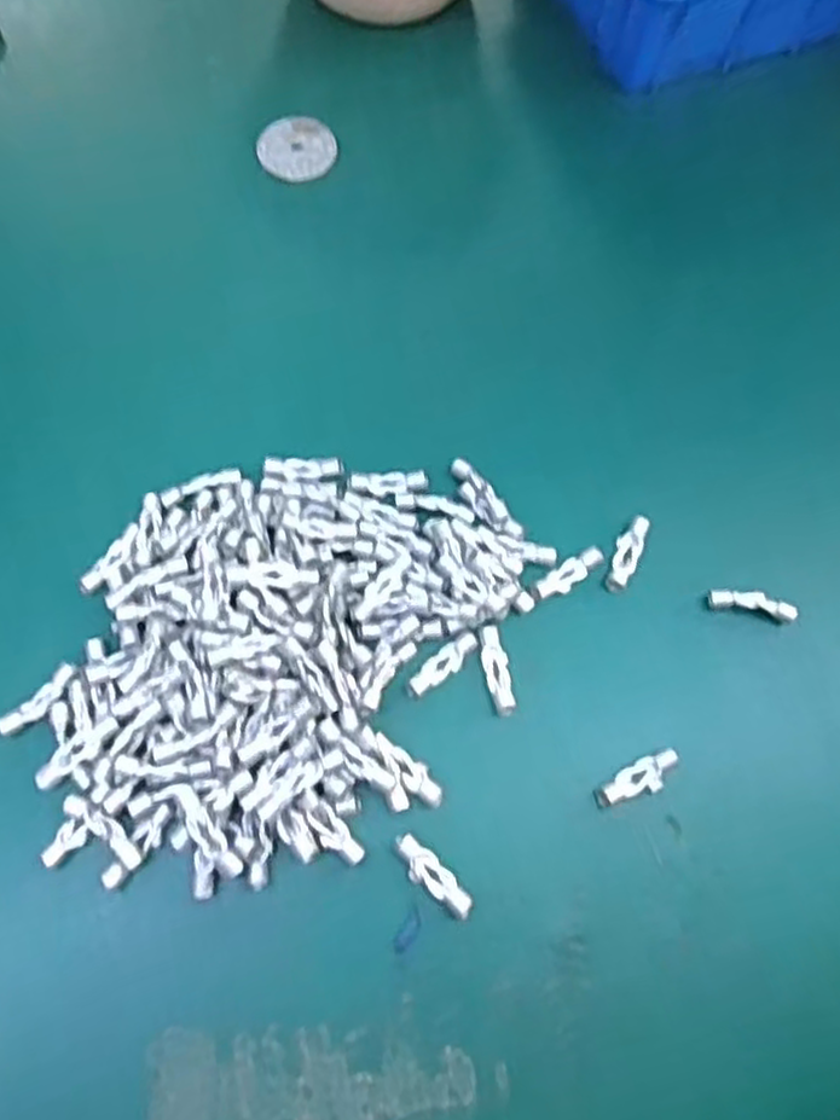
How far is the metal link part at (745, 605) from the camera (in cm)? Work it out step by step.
Endpoints: (705, 596), (798, 614)
True span ≈ 4.1 cm
Span in pixels = √((798 − 705)² + (614 − 596)²) = 95 px
Focal length ≈ 850 px
Distance = focal length × true span ÷ span in pixels = 850 × 4.1 ÷ 95 = 36.7 cm
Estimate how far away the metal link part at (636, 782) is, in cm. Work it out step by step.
Endpoints: (595, 794), (677, 764)
True span ≈ 3.4 cm
Span in pixels = √((677 − 595)² + (794 − 764)²) = 87 px
Distance = focal length × true span ÷ span in pixels = 850 × 3.4 ÷ 87 = 33.2 cm
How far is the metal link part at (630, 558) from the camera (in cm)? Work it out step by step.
Endpoints: (640, 515), (614, 592)
True span ≈ 3.6 cm
Span in pixels = √((640 − 614)² + (592 − 515)²) = 81 px
Distance = focal length × true span ÷ span in pixels = 850 × 3.6 ÷ 81 = 37.8 cm
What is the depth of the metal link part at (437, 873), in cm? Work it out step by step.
Endpoints: (396, 841), (470, 915)
True span ≈ 3.9 cm
Span in pixels = √((470 − 396)² + (915 − 841)²) = 105 px
Distance = focal length × true span ÷ span in pixels = 850 × 3.9 ÷ 105 = 31.6 cm
